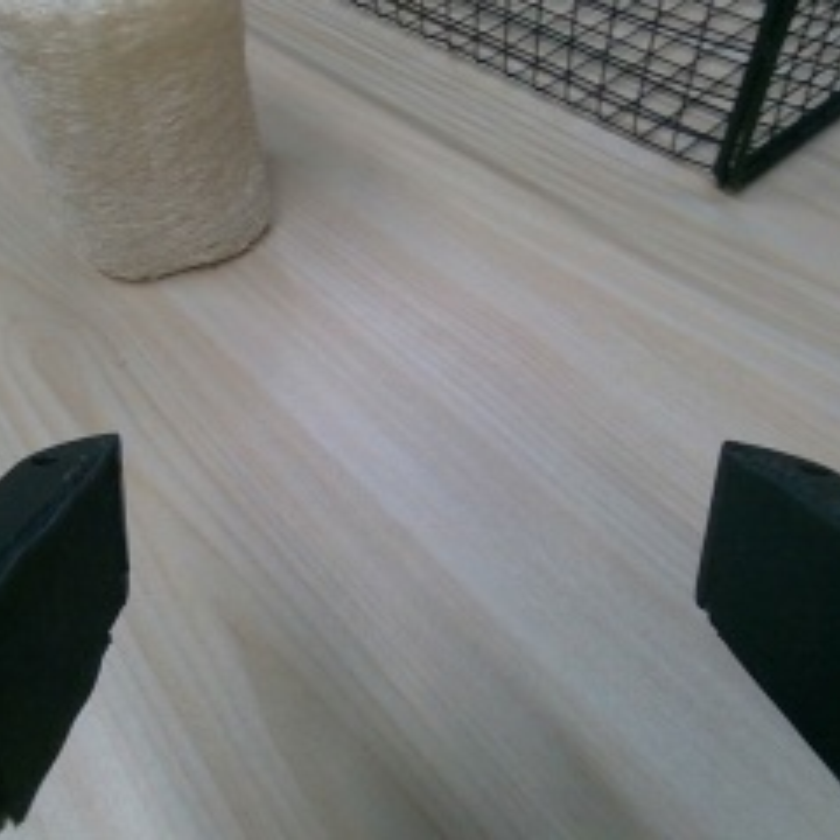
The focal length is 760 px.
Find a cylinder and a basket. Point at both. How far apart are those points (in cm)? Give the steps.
Cylinder: pixel (131, 89), depth ≈ 17.0 cm
Basket: pixel (670, 61), depth ≈ 24.5 cm
Offset across the image ≈ 16.0 cm
Depth offset = 24.5 - 17.0 = 7.5 cm
Straight-line distance = √(offset across the image² + depth offset²) = √(16.0² + 7.5²) = 17.7 cm
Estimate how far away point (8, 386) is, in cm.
19.7
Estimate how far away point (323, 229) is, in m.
0.219
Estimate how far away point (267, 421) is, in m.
0.180
